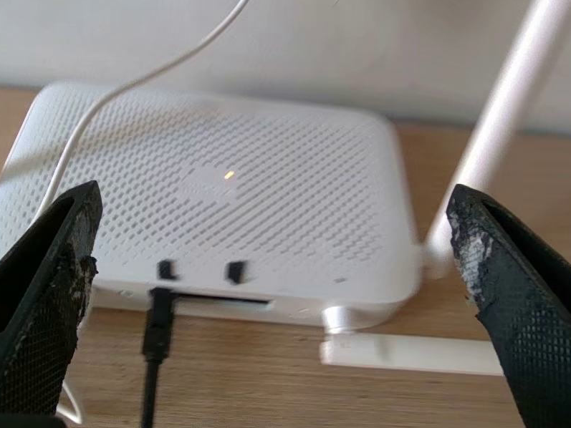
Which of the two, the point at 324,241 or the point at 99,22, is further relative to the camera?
the point at 99,22

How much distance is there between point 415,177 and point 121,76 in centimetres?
21.6

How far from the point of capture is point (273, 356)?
221 mm

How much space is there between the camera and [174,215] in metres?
0.22

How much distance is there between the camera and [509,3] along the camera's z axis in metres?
0.31

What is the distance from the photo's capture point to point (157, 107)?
24.9 centimetres

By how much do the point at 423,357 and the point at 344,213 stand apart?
0.08 m

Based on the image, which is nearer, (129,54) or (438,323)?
(438,323)

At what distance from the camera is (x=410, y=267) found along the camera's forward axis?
0.726ft

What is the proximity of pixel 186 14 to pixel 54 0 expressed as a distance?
7.8cm

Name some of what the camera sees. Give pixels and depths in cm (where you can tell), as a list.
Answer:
- ethernet cable [157,324]
- router [208,189]: 22.4 cm

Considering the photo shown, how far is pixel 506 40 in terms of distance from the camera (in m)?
0.34

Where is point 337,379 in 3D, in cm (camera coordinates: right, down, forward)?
(2.3, 7.8, 22.1)

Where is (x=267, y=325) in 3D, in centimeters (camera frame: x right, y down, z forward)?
(-1.0, 5.5, 22.8)

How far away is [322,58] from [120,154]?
0.16m

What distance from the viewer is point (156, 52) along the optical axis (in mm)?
296

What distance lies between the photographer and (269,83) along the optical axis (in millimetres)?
325

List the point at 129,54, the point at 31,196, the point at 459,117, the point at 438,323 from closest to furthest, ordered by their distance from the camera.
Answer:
the point at 31,196
the point at 438,323
the point at 129,54
the point at 459,117
